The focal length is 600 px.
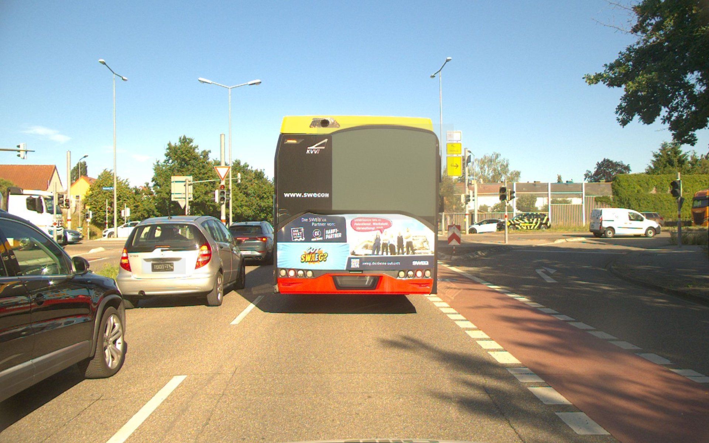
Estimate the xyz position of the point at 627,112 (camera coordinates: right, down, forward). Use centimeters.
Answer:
(640, -242, 1430)

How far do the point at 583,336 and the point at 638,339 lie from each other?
701mm

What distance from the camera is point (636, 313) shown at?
32.9 feet

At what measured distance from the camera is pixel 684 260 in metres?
19.4

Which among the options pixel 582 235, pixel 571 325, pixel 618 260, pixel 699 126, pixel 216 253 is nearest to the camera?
pixel 571 325

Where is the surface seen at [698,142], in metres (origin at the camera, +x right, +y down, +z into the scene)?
(9.81, -2.09, 17.30)

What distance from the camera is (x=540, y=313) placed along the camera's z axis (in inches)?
391

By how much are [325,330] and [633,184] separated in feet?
215

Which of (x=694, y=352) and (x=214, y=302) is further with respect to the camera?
(x=214, y=302)

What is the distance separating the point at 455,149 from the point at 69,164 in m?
29.3

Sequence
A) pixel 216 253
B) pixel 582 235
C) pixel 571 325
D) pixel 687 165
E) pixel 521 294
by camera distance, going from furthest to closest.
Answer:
pixel 687 165 > pixel 582 235 > pixel 521 294 > pixel 216 253 > pixel 571 325

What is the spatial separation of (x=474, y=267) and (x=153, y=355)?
1356cm

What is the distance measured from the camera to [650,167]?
72.1 meters

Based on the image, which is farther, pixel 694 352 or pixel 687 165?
pixel 687 165

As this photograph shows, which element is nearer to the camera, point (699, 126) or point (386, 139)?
point (386, 139)

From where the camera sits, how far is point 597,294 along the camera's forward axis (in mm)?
12692

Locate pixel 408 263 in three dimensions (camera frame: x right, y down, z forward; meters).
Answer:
(0.73, 0.67, 9.10)

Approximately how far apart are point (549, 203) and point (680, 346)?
60.5 metres

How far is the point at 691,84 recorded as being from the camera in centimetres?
1466

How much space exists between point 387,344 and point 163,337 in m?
3.04

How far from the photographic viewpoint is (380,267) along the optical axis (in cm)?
902

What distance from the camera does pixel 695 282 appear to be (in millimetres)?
13311

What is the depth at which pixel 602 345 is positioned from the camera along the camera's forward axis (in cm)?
742
